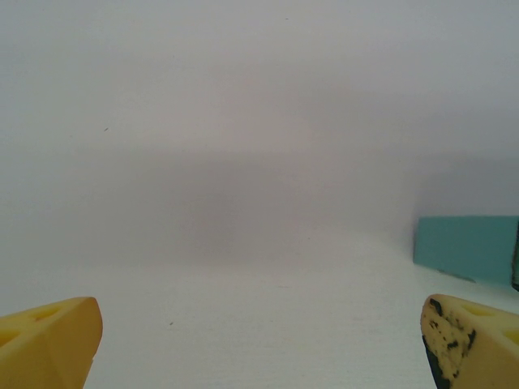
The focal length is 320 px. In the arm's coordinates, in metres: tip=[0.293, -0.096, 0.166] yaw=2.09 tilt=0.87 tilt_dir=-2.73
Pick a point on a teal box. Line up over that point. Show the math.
Teal box: at (466, 247)
Going straight down, the gripper lands at: (237, 322)
Gap right in the picture ≈ 0.151 m
Gap up in the picture ≈ 0.046 m
Picture right, in the arm's axes = (cos(yaw), sin(yaw)) = (cos(2.09), sin(2.09)) = (-0.496, 0.868)
Picture up, in the arm's axes = (-sin(yaw), cos(yaw)) = (-0.868, -0.496)
Move = gap right × picture right + gap up × picture up = 0.151 × (-0.496, 0.868) + 0.046 × (-0.868, -0.496) = (-0.115, 0.108) m
New position = tip + move = (0.293, -0.096) + (-0.115, 0.108) = (0.178, 0.012) m
Length of the move = √((-0.115)² + 0.108²) = 0.158 m
Lined up already (within 0.02 m)? 0.158 ≥ 0.02, so no
